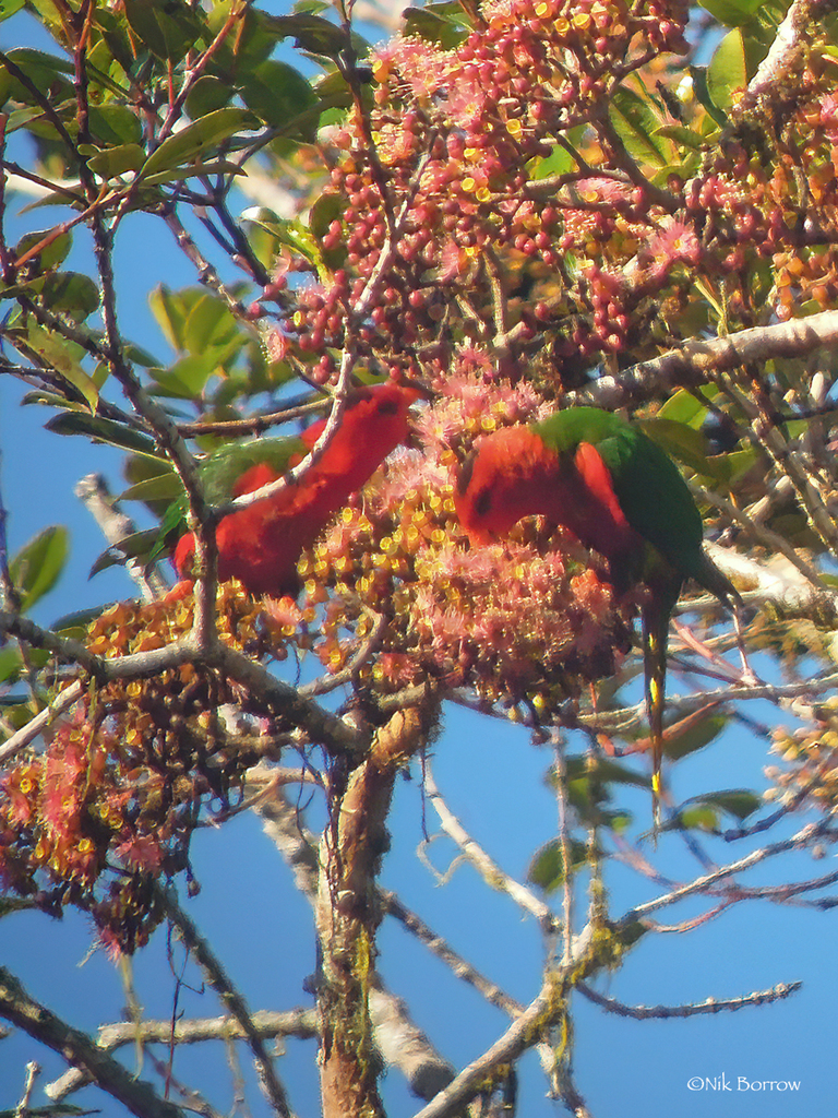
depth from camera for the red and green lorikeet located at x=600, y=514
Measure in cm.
Maybe 86.1 centimeters.
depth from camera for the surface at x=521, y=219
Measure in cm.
Maybe 83.6 centimeters.
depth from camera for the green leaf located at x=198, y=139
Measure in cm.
Maybe 69.7 centimeters.
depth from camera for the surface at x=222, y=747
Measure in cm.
Maybe 76.9 centimeters.
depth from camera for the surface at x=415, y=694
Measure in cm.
Maybe 80.3 centimeters.
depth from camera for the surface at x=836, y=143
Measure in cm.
Maybe 80.2 centimeters.
